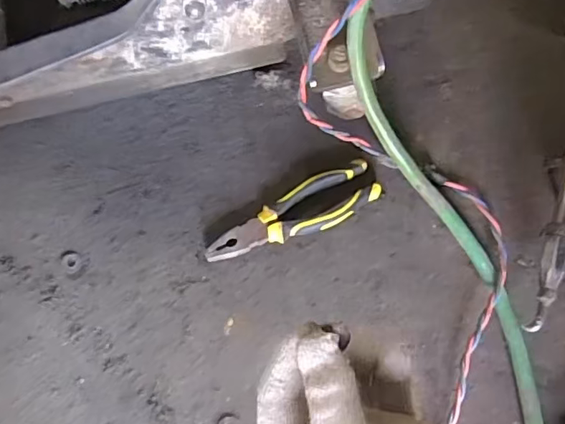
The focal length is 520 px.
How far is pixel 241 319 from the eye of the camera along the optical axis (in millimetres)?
543

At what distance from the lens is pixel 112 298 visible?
1.818 feet

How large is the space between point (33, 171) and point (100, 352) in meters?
0.23

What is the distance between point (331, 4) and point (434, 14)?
15.5 centimetres

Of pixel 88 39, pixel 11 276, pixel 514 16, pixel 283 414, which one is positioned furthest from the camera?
pixel 514 16

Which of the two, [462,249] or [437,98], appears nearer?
[462,249]

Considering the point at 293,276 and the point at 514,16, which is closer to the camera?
the point at 293,276

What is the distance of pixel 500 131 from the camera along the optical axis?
595 mm

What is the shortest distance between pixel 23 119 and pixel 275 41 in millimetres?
312

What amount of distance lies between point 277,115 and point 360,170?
123mm

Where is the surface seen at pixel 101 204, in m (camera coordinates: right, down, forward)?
(-0.205, -0.009, 0.589)

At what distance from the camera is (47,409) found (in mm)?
518

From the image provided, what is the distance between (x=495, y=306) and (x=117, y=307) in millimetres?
389

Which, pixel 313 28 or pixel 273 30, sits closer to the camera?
pixel 313 28

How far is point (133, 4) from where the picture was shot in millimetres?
506

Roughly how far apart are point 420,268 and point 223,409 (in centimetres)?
24.7

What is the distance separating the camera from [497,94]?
0.61 metres

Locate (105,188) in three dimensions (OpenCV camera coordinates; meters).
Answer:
(-0.202, -0.027, 0.595)

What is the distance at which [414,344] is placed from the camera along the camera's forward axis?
52.5 centimetres

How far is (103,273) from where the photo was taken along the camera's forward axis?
0.56 metres

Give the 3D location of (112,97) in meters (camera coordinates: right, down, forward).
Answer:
(-0.203, -0.137, 0.621)

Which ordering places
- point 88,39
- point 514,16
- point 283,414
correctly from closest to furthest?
point 283,414, point 88,39, point 514,16

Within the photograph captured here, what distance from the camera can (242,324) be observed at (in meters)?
0.54
